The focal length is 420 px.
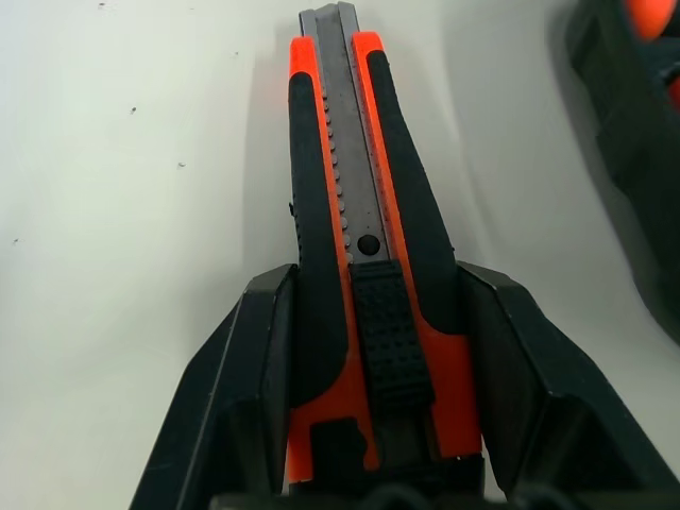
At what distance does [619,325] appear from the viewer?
9.2 centimetres

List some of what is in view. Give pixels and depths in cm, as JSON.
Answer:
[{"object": "utility knife", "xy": [368, 276], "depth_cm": 8.8}]

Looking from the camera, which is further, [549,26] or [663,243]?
[549,26]

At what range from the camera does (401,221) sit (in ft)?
0.308

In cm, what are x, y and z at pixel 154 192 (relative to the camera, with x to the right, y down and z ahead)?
(-5.0, -1.8, 11.3)

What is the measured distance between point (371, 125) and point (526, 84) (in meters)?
0.050

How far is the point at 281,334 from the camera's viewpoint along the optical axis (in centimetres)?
7.4

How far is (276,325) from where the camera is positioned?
0.237 ft

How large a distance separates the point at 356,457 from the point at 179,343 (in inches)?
1.92

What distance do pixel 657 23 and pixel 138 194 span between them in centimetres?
13.9

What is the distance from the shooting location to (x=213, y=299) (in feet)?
0.332

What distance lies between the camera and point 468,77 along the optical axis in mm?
119

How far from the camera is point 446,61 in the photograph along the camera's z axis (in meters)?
0.121

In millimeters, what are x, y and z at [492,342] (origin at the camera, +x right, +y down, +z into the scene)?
(26, 15, 72)

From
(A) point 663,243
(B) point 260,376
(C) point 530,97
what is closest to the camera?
(B) point 260,376

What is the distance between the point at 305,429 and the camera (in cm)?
7.6

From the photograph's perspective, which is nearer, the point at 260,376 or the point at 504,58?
the point at 260,376

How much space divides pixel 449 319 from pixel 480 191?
0.129 feet
